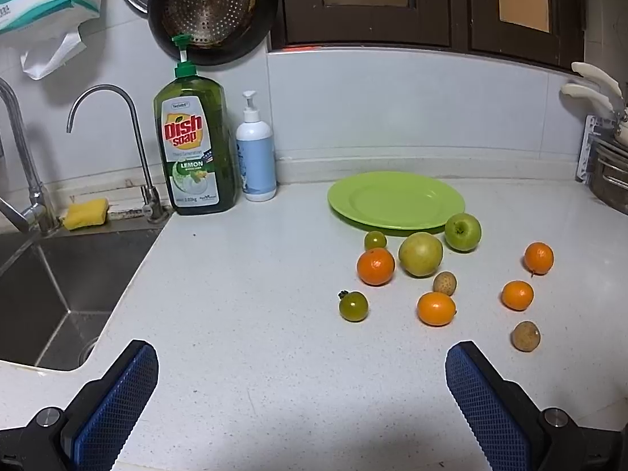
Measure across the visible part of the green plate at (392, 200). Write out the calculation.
Actual size ≈ 21.7 cm
Opposite edges: (327, 196), (464, 205)
Apparent size = √((464 - 327)² + (205 - 196)²) = 137 px
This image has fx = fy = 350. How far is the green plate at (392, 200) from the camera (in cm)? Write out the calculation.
Distance from the camera = focal length · actual size / apparent size = 350 · 21.7 / 137 = 55.4 cm
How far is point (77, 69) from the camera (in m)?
0.52
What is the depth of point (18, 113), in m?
0.47
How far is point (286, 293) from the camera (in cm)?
37.4
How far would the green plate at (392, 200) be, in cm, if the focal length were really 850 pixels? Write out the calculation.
Distance from the camera = focal length · actual size / apparent size = 850 · 21.7 / 137 = 134.6 cm
